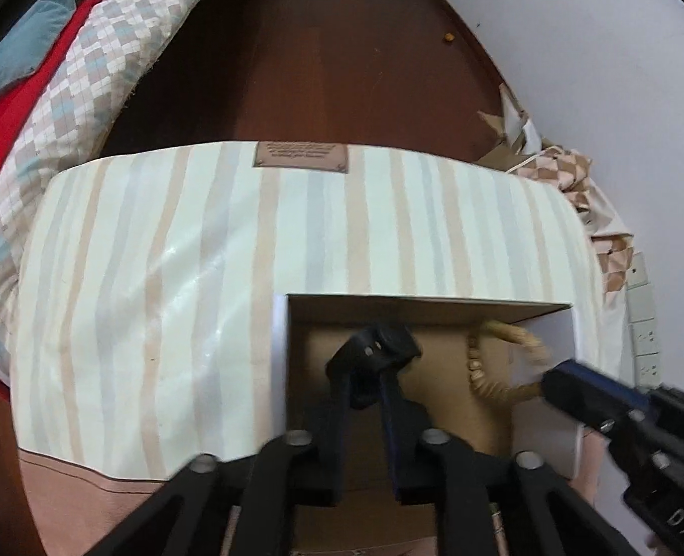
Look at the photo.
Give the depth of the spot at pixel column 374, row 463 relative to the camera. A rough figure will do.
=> 17 cm
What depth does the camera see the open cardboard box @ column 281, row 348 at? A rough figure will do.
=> 12 cm
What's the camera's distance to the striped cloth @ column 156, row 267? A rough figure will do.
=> 19 cm
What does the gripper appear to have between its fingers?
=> A small dark object
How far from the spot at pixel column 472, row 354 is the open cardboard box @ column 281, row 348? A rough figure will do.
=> 14 cm
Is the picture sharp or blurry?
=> Somewhat soft and blurry
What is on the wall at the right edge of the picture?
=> It is a vertical row of white electrical outlets.
